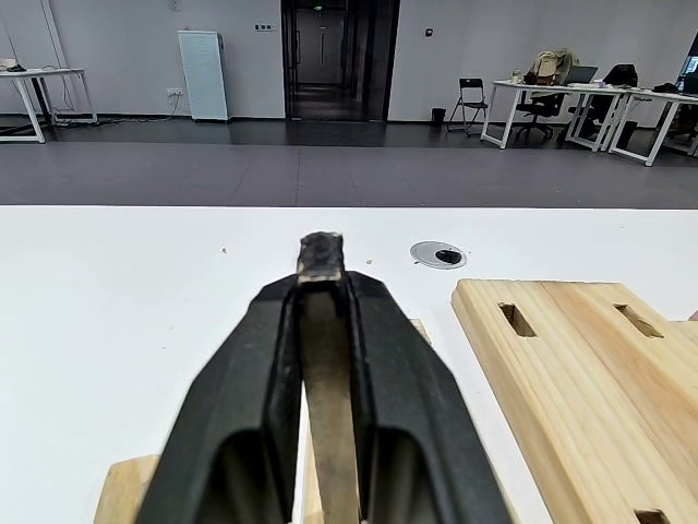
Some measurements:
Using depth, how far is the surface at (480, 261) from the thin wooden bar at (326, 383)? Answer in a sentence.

The distance separating the surface at (480, 261) and the thin wooden bar at (326, 383) is roughly 294 millimeters.

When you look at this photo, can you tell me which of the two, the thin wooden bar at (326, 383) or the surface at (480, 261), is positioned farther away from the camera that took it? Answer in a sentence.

For the thin wooden bar at (326, 383) versus the surface at (480, 261), the deeper object is the surface at (480, 261).

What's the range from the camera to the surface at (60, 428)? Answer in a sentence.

The estimated depth of the surface at (60, 428) from the camera is 171 millimeters.

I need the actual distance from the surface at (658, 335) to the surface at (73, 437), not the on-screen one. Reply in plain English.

Straight-line distance, the surface at (658, 335) to the surface at (73, 437): 346 millimeters.

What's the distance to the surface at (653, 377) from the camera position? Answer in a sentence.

The range from the camera to the surface at (653, 377) is 184 millimeters.

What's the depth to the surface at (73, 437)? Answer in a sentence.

Looking through the camera, the surface at (73, 437) is about 167 millimeters away.

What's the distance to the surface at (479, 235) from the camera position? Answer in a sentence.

Judging by eye, the surface at (479, 235) is 389 millimeters from the camera.

